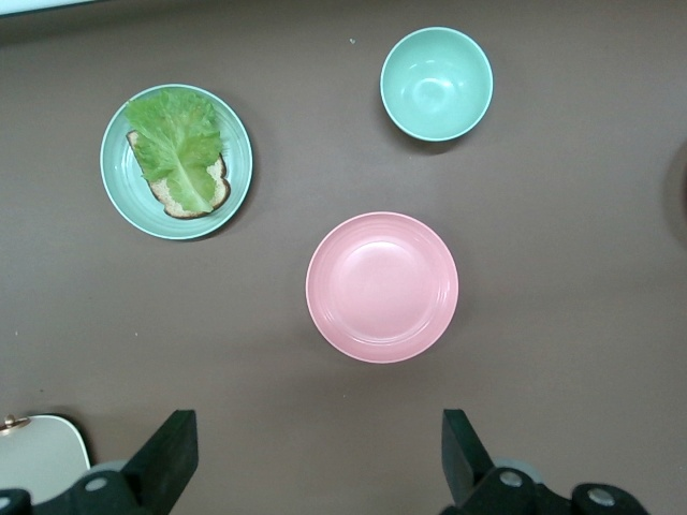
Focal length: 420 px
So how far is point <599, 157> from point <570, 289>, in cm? approx. 18.0 cm
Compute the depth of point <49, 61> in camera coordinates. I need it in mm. approx. 556 mm
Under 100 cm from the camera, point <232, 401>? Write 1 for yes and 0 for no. 1
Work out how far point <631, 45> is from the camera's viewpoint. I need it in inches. approx. 21.2 in
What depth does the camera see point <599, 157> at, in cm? approx. 54.9 cm
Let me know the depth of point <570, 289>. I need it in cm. approx. 56.1 cm
